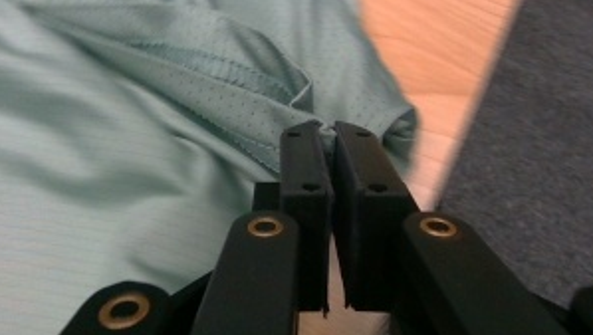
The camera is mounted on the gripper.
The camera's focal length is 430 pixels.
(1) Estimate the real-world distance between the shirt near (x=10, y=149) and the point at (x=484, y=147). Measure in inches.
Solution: Estimated: 37.8 inches.
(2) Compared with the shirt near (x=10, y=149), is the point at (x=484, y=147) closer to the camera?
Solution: no
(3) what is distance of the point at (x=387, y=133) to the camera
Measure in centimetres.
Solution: It's 11.9 centimetres away.
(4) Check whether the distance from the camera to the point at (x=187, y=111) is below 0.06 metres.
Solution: no
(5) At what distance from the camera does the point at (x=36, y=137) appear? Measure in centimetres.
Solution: Estimated at 11.8 centimetres.
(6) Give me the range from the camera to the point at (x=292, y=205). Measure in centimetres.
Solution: Its depth is about 7.7 centimetres.
